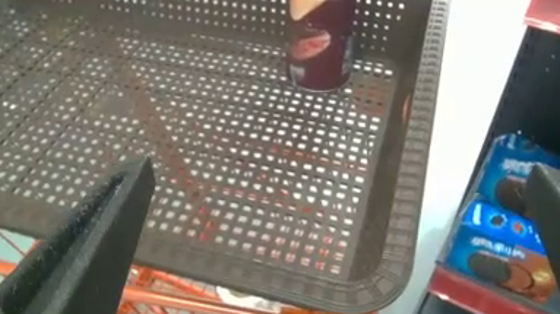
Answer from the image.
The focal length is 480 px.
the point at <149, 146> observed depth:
410 millimeters
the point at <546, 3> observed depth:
349 millimeters
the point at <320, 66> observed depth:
431 millimeters
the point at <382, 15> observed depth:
470 millimeters
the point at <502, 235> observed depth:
535 millimeters
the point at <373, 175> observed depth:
382 millimeters
